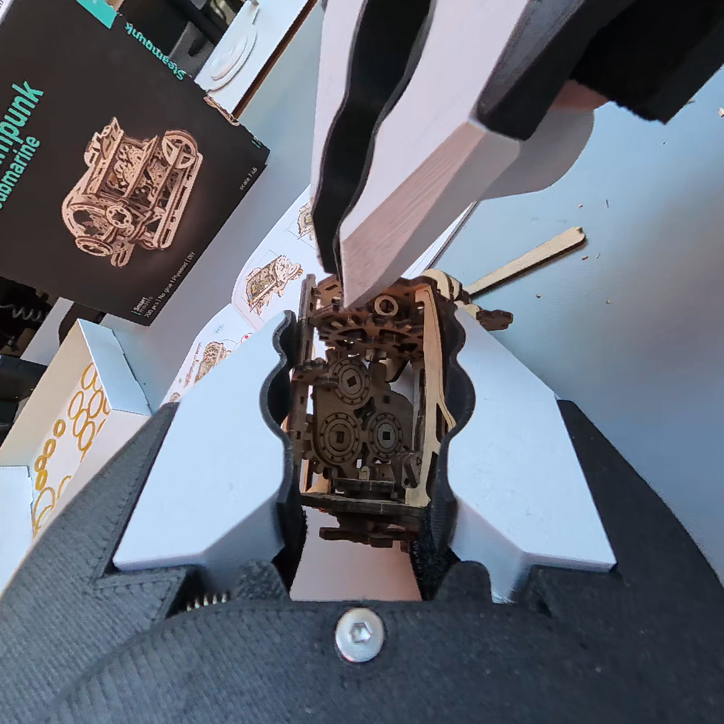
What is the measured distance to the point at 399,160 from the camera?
84 millimetres

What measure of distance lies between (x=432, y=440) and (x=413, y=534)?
2.9cm

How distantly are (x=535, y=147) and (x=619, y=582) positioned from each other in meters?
0.092

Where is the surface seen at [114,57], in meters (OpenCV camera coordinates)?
(-0.159, -0.196, 0.263)

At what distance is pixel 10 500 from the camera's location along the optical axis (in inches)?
16.47

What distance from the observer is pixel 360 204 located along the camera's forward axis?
0.317 ft

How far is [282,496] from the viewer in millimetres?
73

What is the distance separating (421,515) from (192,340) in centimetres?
27.9

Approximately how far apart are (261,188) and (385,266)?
29.1 cm

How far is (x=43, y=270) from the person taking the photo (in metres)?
0.319

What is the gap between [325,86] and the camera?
10.4 cm

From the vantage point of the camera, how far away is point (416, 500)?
0.401 ft

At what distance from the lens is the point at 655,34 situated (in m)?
0.064

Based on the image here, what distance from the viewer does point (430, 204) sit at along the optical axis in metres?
0.085

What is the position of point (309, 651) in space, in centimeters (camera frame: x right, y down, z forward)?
(-0.6, 3.4, 5.0)

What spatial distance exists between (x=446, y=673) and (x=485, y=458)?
3.8cm

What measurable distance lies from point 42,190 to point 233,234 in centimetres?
13.0

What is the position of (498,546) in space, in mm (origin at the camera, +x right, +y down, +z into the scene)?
(22, 29, 65)
